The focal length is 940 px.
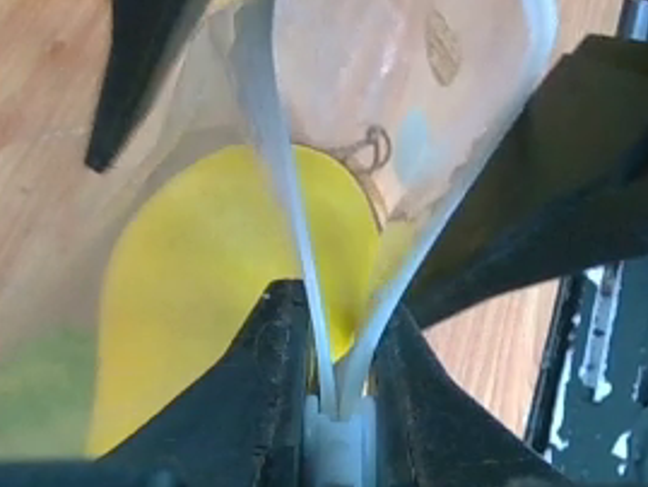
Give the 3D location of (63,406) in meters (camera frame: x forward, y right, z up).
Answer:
(0.360, -0.098, -0.061)

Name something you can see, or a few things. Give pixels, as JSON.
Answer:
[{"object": "zipper", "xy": [290, 208]}]

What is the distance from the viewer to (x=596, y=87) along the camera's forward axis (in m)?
0.16

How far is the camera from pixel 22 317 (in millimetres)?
369

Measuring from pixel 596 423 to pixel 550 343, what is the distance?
4.1cm

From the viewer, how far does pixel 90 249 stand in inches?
15.26

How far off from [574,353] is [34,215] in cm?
25.2

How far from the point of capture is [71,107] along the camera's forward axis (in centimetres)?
40.9

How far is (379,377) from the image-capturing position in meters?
0.11

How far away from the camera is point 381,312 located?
12.8 cm

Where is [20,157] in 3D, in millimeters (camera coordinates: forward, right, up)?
(392, -126, 36)

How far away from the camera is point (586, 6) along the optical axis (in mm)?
542

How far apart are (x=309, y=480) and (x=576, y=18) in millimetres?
505

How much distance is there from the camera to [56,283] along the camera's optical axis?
0.38 meters
